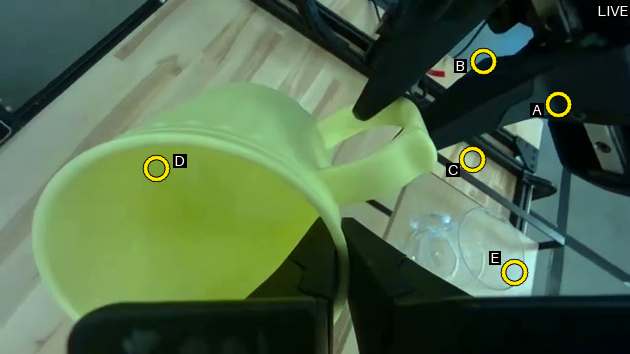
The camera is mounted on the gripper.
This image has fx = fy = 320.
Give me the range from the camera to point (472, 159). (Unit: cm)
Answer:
In this image, the depth of point (472, 159) is roughly 62.6 cm.
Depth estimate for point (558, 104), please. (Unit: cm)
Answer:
From the lens, point (558, 104) is about 10.7 cm away.
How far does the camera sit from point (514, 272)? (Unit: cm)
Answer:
From the viewpoint of this photo, point (514, 272) is 38.3 cm away.
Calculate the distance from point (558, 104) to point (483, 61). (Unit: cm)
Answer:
The straight-line distance between point (558, 104) and point (483, 61) is 4.1 cm.
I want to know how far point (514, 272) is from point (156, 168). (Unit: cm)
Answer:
As the crow flies, point (514, 272) to point (156, 168) is 42.0 cm.
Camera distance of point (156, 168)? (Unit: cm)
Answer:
Relative to the camera, point (156, 168) sits at a depth of 11.5 cm.
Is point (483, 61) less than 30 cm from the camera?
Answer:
Yes
